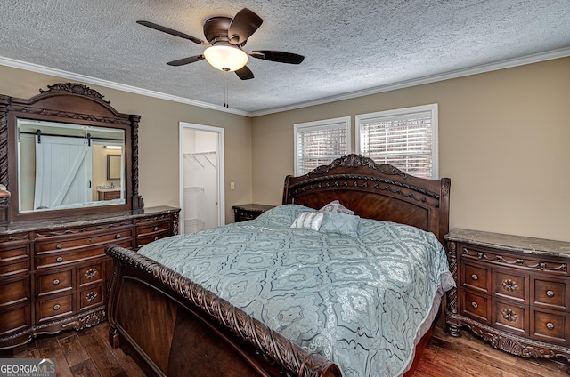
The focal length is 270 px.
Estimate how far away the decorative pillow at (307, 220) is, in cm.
307.4
